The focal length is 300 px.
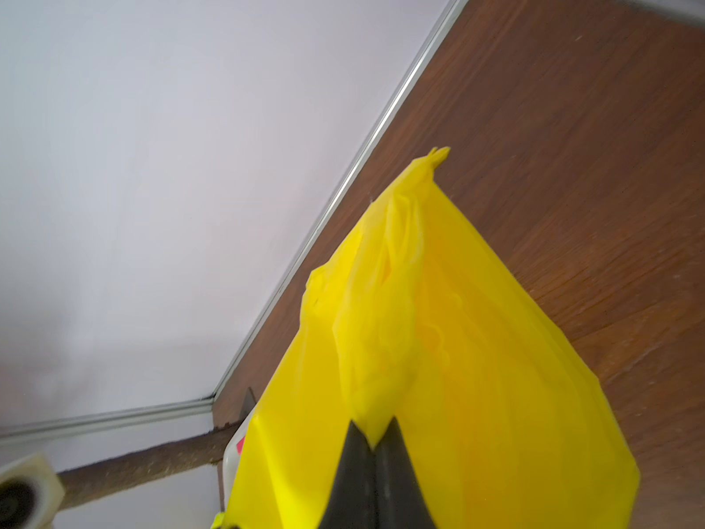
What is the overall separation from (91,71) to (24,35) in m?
0.045

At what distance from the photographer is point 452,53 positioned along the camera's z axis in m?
0.384

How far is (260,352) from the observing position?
0.684 meters

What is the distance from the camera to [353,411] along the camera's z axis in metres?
0.092

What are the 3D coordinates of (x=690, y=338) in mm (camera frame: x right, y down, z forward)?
(230, 47, 198)

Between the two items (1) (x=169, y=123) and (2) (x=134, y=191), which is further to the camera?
(2) (x=134, y=191)

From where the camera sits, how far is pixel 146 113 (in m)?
0.344

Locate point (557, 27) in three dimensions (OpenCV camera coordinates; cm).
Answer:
(20.1, -21.7, 29.0)

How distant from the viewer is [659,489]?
0.649ft

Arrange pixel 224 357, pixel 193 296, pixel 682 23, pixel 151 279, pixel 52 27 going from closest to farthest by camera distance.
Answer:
pixel 682 23, pixel 52 27, pixel 151 279, pixel 193 296, pixel 224 357

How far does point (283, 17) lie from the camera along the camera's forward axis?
333 mm

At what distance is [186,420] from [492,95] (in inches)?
41.35

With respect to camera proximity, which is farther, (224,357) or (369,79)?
(224,357)

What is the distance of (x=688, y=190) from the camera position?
208 mm

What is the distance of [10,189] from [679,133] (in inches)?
25.45

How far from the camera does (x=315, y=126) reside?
1.440 feet

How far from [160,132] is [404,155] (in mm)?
315
